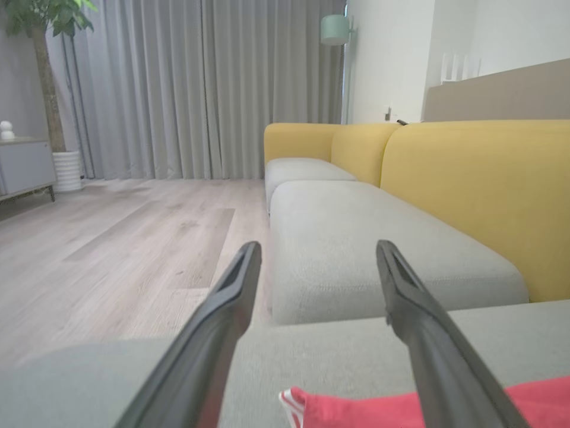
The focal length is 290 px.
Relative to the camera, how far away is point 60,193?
2.741m

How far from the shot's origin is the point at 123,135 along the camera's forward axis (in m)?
3.379

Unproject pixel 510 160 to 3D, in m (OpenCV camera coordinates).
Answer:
(0.601, -0.144, 0.708)

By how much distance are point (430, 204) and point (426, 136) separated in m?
0.291

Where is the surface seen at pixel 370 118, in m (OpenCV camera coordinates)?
(0.759, -0.843, 2.525)

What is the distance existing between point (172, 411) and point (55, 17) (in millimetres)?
3334

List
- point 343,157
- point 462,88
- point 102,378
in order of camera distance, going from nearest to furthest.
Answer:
point 102,378, point 462,88, point 343,157

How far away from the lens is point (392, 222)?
32.42 inches

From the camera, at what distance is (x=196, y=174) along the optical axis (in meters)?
3.543

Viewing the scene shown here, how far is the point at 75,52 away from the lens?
123.31 inches

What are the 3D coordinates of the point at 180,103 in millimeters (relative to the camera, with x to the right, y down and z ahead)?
(-1127, -1209, 3335)

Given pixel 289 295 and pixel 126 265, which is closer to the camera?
pixel 289 295

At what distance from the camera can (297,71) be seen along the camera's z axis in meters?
3.326

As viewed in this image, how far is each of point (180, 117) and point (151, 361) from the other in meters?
3.423

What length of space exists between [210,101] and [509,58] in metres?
2.832

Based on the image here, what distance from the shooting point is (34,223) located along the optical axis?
6.440 ft

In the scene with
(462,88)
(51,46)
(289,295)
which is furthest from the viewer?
(51,46)

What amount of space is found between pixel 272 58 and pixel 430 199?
9.317 feet

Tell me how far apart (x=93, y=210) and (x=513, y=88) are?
2.617m

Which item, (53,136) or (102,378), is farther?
(53,136)

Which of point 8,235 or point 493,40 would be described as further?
point 8,235

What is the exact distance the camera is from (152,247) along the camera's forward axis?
1.585 m

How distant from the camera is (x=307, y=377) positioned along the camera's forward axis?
29.1cm
